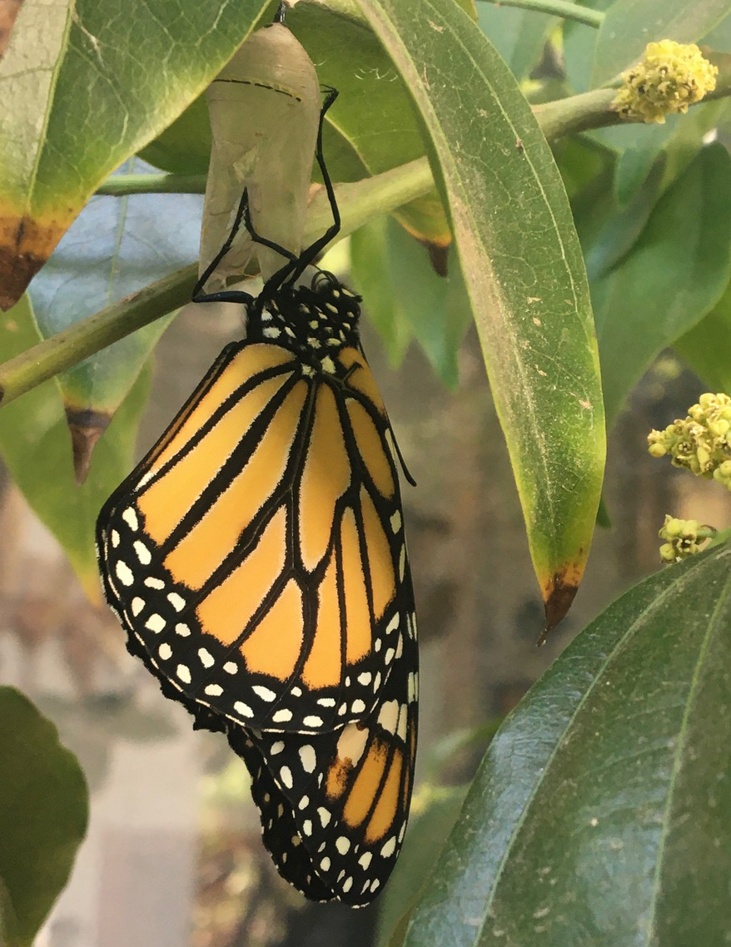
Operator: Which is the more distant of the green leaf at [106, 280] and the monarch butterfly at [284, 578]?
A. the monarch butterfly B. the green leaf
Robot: B.
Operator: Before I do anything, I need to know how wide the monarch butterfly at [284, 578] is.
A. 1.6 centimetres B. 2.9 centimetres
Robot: B.
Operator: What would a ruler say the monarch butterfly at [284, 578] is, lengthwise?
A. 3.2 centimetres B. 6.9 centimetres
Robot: B.
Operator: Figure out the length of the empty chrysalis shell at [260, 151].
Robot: 2.1 centimetres
